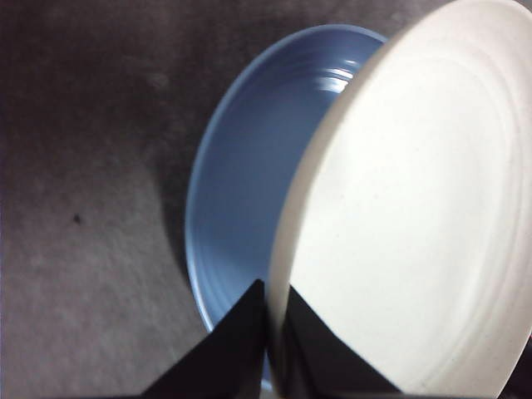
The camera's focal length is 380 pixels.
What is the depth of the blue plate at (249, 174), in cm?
18.8
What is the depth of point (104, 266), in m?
0.169
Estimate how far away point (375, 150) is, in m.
0.138
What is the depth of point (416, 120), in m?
0.149
